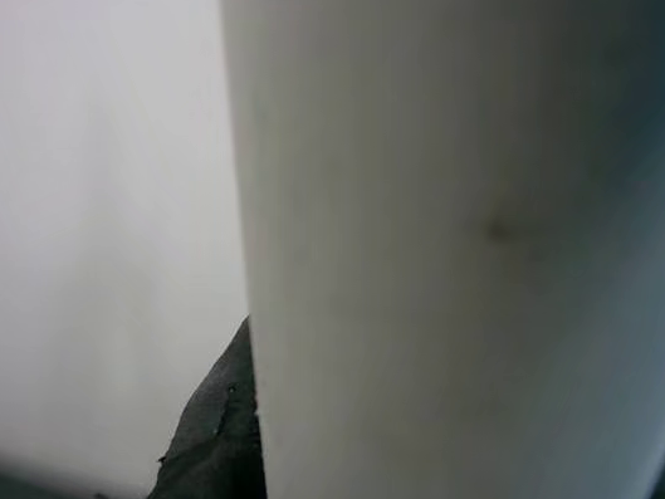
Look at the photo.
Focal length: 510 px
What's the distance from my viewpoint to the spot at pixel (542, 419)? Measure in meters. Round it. 0.05 m
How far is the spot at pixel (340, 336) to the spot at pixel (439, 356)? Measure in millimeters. 11 mm
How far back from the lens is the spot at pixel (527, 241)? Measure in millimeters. 50 mm
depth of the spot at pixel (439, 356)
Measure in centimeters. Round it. 5 cm
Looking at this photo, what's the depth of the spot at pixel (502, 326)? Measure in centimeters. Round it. 5 cm
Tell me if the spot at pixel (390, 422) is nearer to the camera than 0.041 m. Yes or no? no
